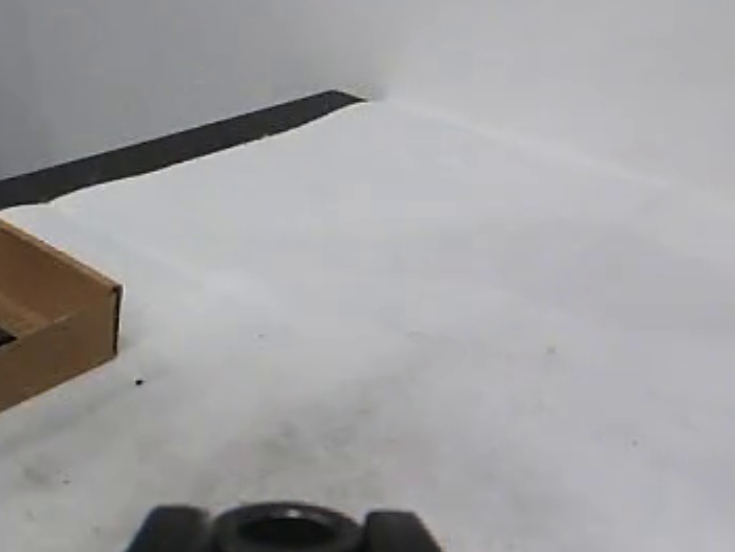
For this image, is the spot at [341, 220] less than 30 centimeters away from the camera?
No.

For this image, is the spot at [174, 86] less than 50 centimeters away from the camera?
No.

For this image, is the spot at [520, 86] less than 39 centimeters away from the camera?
No.

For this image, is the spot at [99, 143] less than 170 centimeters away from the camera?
Yes.

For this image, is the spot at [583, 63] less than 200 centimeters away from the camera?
Yes.

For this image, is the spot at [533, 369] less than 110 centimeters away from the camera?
Yes.

